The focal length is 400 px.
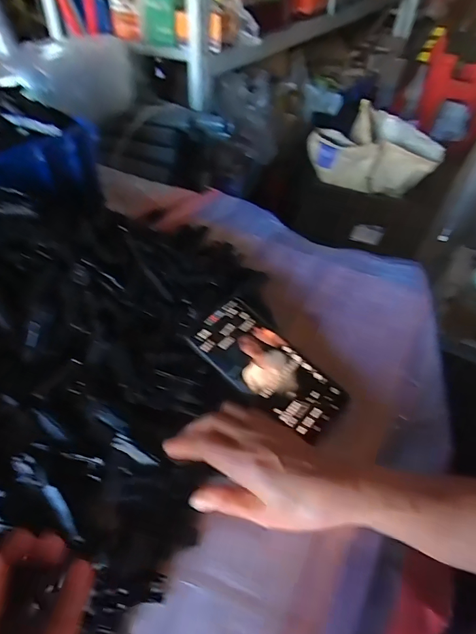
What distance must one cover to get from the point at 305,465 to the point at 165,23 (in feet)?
3.37

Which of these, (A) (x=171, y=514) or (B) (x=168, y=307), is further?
(B) (x=168, y=307)

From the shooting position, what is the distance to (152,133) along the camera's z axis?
842 mm

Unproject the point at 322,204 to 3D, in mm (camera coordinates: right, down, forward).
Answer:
(292, -390, 1406)

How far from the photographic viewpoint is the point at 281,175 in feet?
4.38

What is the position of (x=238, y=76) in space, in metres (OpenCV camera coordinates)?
(0.003, -0.692, 1.164)

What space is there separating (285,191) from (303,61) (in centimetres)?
73.3

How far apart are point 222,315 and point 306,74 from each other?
5.508 feet

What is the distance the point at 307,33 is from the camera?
4.689 feet

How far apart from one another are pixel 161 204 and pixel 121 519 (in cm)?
48.2

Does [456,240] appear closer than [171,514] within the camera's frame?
No

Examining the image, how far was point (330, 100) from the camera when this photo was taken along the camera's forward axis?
1708 mm

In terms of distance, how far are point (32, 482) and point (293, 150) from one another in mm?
1320

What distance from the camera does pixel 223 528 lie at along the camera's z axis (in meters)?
0.32

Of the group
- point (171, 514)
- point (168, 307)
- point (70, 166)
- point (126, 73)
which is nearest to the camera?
point (171, 514)

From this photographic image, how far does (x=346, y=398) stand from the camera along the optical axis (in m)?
0.40

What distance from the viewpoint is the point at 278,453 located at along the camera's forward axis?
0.974 ft

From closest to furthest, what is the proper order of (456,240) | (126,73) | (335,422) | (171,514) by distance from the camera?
(171,514) → (335,422) → (126,73) → (456,240)

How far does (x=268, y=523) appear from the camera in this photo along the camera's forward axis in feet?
0.96

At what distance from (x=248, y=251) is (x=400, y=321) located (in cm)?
22.4

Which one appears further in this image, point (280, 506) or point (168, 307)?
point (168, 307)

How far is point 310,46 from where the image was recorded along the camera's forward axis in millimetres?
1559

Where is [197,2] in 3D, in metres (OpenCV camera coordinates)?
(-0.085, -0.662, 0.851)
